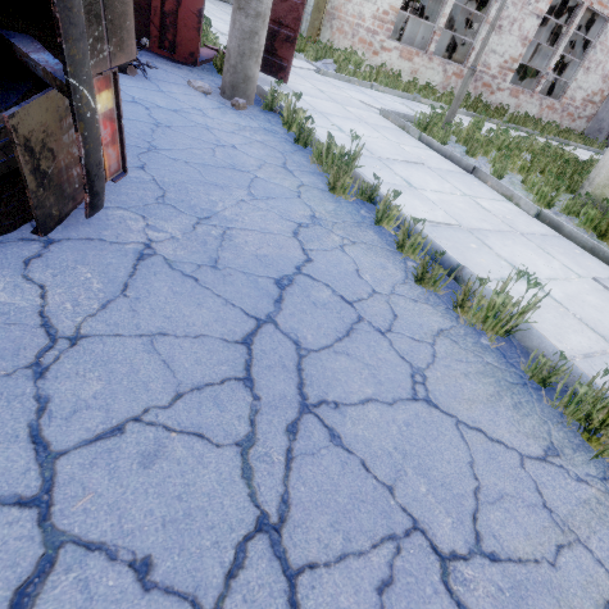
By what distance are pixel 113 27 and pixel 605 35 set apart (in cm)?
2260

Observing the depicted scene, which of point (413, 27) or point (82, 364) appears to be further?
point (413, 27)

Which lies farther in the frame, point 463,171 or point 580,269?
point 463,171

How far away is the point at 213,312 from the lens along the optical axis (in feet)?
7.49

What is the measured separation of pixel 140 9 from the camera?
21.9ft

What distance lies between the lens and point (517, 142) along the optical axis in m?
9.15

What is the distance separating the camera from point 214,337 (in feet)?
6.96

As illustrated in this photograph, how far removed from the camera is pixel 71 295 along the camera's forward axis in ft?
6.81

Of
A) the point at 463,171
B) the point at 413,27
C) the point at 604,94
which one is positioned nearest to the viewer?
the point at 463,171

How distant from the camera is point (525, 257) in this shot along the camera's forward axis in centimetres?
453

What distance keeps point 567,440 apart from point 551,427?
3.9 inches

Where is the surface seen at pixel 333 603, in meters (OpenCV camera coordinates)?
(0.10, 0.98, 1.27)

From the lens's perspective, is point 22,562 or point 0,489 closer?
point 22,562

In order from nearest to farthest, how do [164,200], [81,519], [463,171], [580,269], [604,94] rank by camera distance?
[81,519]
[164,200]
[580,269]
[463,171]
[604,94]

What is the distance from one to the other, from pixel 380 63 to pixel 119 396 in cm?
1584

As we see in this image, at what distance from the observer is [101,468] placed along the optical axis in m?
1.43

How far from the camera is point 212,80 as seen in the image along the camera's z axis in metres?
6.86

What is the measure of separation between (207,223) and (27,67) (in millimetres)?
1264

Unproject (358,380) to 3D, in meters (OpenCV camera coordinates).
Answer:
(0.29, 0.41, 2.17)

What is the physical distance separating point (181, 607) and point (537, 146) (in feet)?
41.6

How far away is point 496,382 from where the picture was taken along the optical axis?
8.23 feet

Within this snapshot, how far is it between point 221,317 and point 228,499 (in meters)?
1.05

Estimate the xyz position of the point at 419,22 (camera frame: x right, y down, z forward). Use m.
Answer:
(7.26, -17.51, 26.93)
